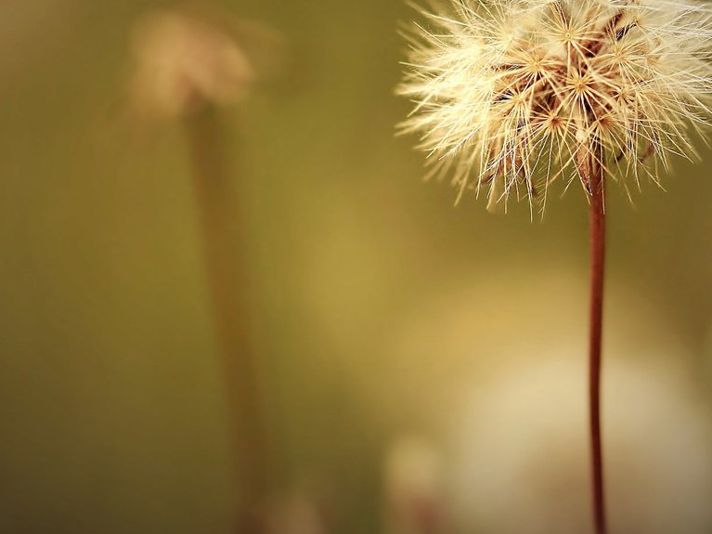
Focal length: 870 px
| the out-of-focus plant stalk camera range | 11.5 cm |
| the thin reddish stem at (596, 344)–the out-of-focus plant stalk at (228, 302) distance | 4.8 cm |
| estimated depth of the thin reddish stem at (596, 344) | 9.3 cm |
